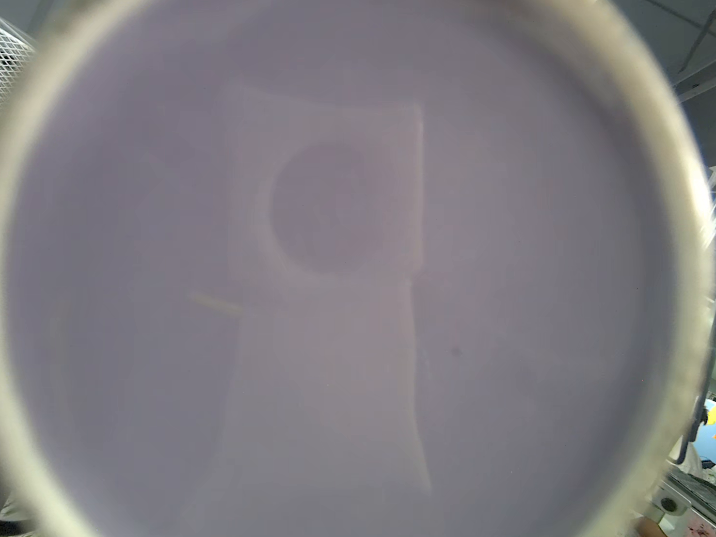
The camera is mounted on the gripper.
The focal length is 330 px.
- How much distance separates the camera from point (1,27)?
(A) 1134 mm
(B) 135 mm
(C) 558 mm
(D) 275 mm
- (D)
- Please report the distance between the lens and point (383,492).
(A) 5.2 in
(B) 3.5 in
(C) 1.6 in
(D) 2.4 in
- (D)
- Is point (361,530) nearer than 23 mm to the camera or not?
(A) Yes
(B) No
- (B)
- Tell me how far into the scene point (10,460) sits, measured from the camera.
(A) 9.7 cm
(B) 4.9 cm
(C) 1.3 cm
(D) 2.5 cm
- (B)
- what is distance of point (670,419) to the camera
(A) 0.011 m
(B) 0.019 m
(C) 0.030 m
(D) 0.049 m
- (D)
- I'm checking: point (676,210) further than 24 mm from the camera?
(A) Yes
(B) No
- (A)
